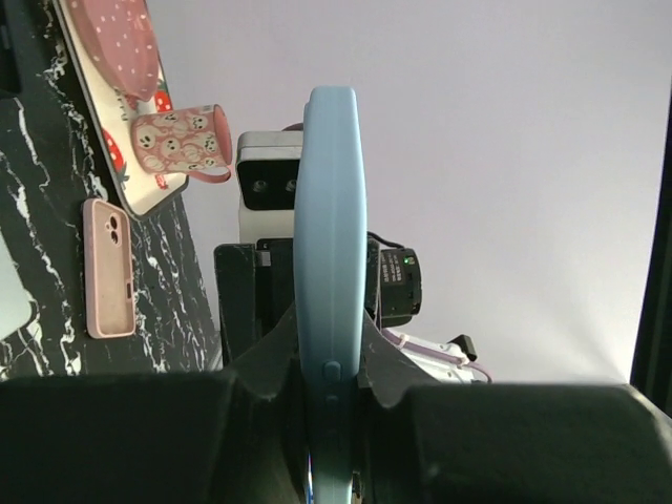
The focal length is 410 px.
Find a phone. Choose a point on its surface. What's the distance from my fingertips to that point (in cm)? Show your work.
Where the fingertips would meet: at (332, 309), depth ≈ 14.9 cm
Phone: at (108, 256), depth ≈ 46.4 cm
Ahead = object depth − fingertip depth = 46.4 − 14.9 = 31.5 cm
Right of the fingertips ≈ -25.9 cm
Down from the fingertips ≈ -1.8 cm
Straight-line distance = √(ahead² + right² + down²) = √(31.5² + (-25.9)² + (-1.8)²) = 40.8 cm
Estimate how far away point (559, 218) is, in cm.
84.3
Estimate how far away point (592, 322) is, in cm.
92.4
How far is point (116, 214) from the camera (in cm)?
49.1
